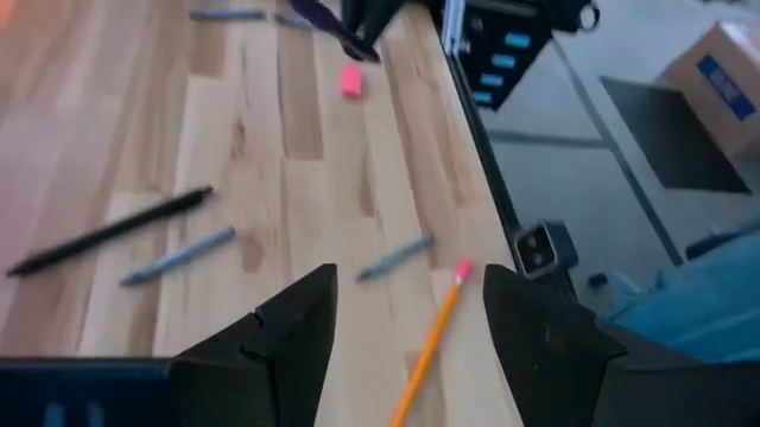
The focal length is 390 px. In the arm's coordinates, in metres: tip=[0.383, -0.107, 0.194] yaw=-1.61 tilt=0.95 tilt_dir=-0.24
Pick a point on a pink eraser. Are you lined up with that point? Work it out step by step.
Pink eraser: at (352, 70)
Where the gripper would land if it went straight down: (321, 394)
Gap right in the picture ≈ 0.005 m
Gap up in the picture ≈ 0.353 m
Picture right, in the arm's axes = (cos(yaw), sin(yaw)) = (cos(-1.61), sin(-1.61)) = (-0.039, -0.999)
Picture up, in the arm's axes = (-sin(yaw), cos(yaw)) = (0.999, -0.039)
Move = gap right × picture right + gap up × picture up = 0.005 × (-0.039, -0.999) + 0.353 × (0.999, -0.039) = (0.352, -0.019) m
Goal = tip + move = (0.383, -0.107) + (0.352, -0.019) = (0.735, -0.126) m
Length of the move = √(0.352² + (-0.019)²) = 0.353 m
Lined up (within 0.02 m)? 0.353 ≥ 0.02, so no
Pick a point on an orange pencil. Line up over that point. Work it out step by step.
Orange pencil: at (466, 267)
Where the gripper would land if it went straight down: (321, 394)
Gap right in the picture ≈ 0.126 m
Gap up in the picture ≈ 0.114 m
Picture right, in the arm's axes = (cos(yaw), sin(yaw)) = (cos(-1.61), sin(-1.61)) = (-0.039, -0.999)
Picture up, in the arm's axes = (-sin(yaw), cos(yaw)) = (0.999, -0.039)
Move = gap right × picture right + gap up × picture up = 0.126 × (-0.039, -0.999) + 0.114 × (0.999, -0.039) = (0.109, -0.130) m
Goal = tip + move = (0.383, -0.107) + (0.109, -0.130) = (0.492, -0.237) m
Length of the move = √(0.109² + (-0.130)²) = 0.170 m
Already lined up (within 0.02 m)? 0.170 ≥ 0.02, so no
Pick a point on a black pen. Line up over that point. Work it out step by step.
Black pen: at (188, 201)
Where the gripper would land if it went straight down: (321, 394)
Gap right in the picture ≈ -0.125 m
Gap up in the picture ≈ 0.142 m
Picture right, in the arm's axes = (cos(yaw), sin(yaw)) = (cos(-1.61), sin(-1.61)) = (-0.039, -0.999)
Picture up, in the arm's axes = (-sin(yaw), cos(yaw)) = (0.999, -0.039)
Move = gap right × picture right + gap up × picture up = -0.125 × (-0.039, -0.999) + 0.142 × (0.999, -0.039) = (0.147, 0.119) m
Goal = tip + move = (0.383, -0.107) + (0.147, 0.119) = (0.530, 0.012) m
Length of the move = √(0.147² + 0.119²) = 0.189 m
Already lined up (within 0.02 m)? 0.189 ≥ 0.02, so no
